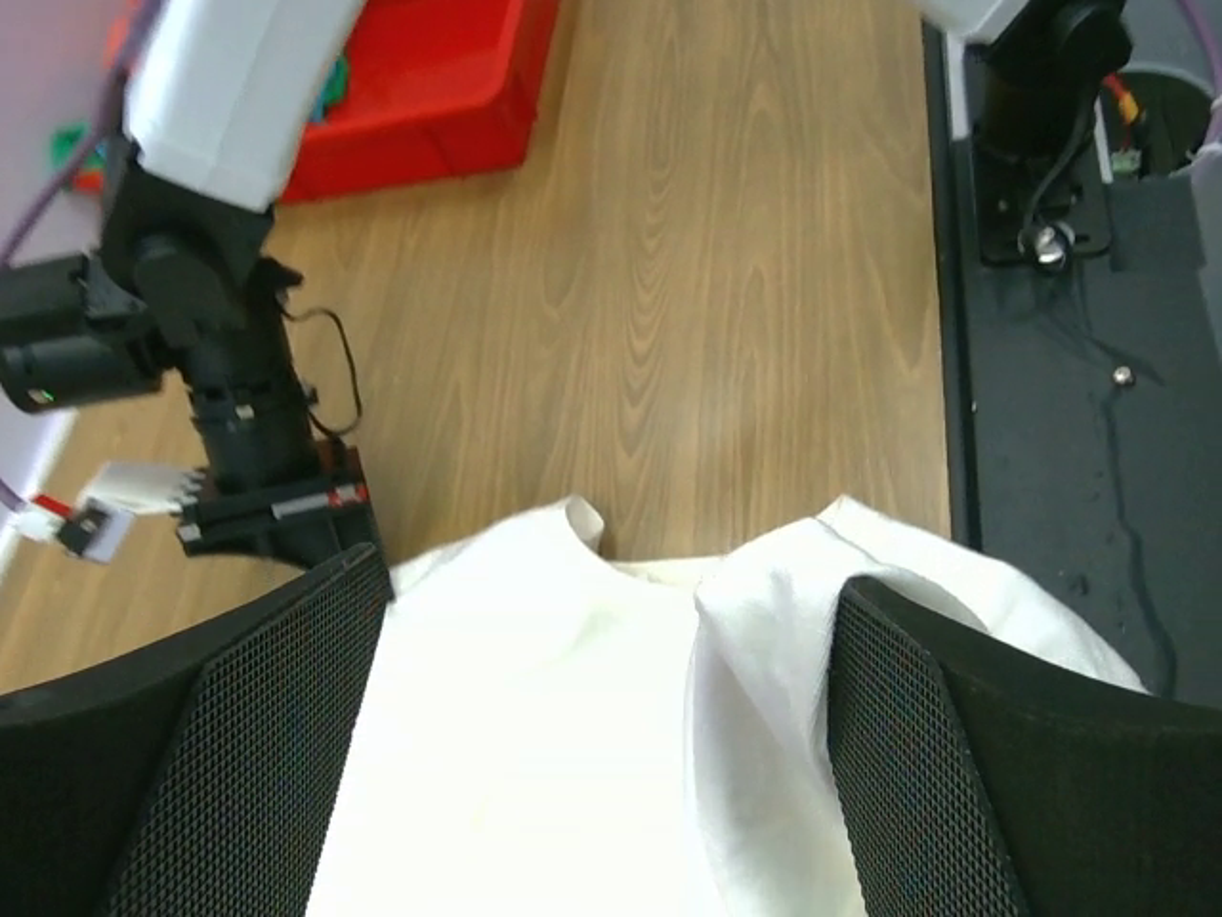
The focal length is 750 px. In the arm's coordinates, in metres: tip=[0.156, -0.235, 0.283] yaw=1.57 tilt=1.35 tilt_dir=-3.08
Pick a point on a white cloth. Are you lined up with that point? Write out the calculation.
White cloth: at (566, 753)
Spot straight below the gripper: (758, 731)
Gap right in the picture ≈ -0.104 m
Gap up in the picture ≈ -0.006 m
Picture right, in the arm's axes = (cos(yaw), sin(yaw)) = (cos(1.57), sin(1.57)) = (0.001, 1.000)
Picture up, in the arm's axes = (-sin(yaw), cos(yaw)) = (-1.000, 0.001)
Move = gap right × picture right + gap up × picture up = -0.104 × (0.001, 1.000) + (-0.006) × (-1.000, 0.001) = (0.006, -0.104) m
Target = tip + move = (0.156, -0.235) + (0.006, -0.104) = (0.162, -0.339) m
Length of the move = √(0.006² + (-0.104)²) = 0.104 m
Lined up (within 0.02 m)? 0.104 ≥ 0.02, so no
